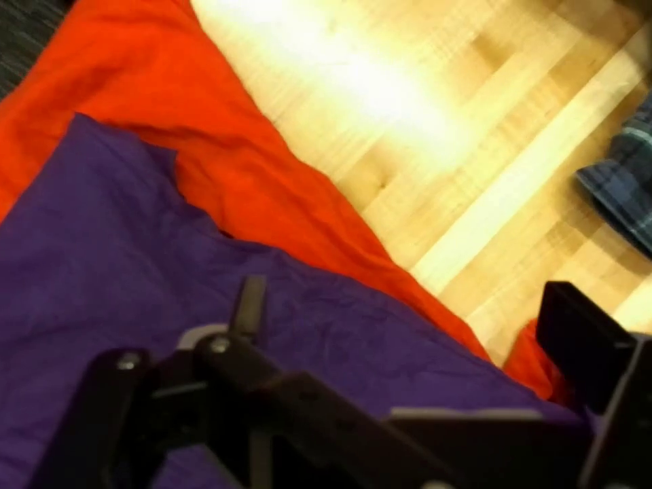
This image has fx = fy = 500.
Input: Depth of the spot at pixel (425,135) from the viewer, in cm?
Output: 33.5cm
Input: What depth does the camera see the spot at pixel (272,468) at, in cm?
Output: 9.8cm
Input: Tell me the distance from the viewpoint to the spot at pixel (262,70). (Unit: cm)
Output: 32.0cm
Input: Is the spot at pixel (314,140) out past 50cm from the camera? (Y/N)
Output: N
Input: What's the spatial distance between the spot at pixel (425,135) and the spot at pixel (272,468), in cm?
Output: 27.6cm
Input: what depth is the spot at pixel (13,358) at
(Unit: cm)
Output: 29.0cm
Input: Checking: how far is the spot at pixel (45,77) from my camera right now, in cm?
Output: 29.4cm
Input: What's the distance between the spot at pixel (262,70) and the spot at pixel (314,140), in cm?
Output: 5.5cm
